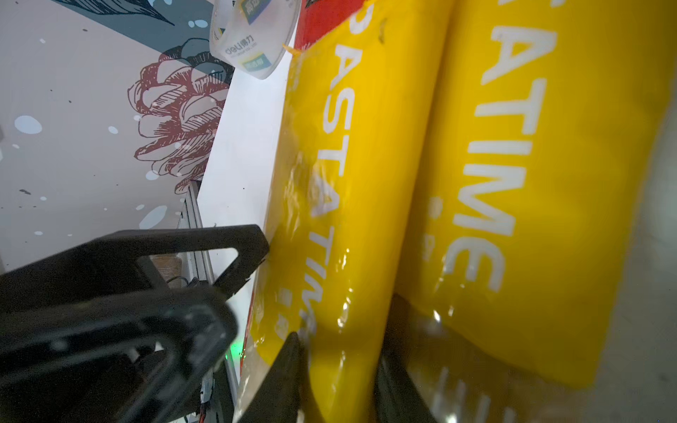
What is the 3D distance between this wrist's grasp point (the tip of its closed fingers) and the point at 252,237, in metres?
0.062

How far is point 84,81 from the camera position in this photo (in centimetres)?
31.7

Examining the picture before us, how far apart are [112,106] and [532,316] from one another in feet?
1.640

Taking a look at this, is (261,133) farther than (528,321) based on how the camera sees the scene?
Yes

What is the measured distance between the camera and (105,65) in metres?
0.318

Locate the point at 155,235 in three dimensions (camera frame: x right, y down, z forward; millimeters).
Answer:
(-89, 13, 116)

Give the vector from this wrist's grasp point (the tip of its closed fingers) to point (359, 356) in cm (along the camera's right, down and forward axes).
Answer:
(0.8, -0.7, -2.0)

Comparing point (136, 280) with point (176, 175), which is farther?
point (176, 175)

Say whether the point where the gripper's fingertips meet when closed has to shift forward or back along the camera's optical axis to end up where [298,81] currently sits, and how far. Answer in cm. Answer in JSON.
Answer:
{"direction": "forward", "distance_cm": 1.8}

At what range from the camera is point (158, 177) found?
428 mm

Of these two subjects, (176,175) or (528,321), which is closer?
(528,321)

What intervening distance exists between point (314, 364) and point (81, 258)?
4.49 inches

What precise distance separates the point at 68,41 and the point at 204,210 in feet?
0.804

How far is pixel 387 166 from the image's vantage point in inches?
2.86

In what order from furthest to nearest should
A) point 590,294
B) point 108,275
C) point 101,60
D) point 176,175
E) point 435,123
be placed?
point 176,175, point 101,60, point 108,275, point 435,123, point 590,294

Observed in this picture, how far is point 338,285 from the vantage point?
7.8 cm

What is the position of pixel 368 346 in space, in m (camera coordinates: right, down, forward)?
(0.010, 0.041, 0.075)

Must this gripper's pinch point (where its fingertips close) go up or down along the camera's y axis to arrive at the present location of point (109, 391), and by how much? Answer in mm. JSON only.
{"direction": "down", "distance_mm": 18}

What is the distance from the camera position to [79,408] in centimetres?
8.4

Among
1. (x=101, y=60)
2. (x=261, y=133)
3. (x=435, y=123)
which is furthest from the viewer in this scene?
(x=101, y=60)

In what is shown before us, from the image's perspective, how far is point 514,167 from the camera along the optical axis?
0.210 feet

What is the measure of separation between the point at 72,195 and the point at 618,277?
0.590m

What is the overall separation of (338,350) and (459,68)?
0.304ft

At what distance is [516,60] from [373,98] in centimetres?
4.0

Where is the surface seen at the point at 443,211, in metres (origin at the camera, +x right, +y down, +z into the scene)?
(0.034, 0.001, 0.076)

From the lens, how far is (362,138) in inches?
2.96

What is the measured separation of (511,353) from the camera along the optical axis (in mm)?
62
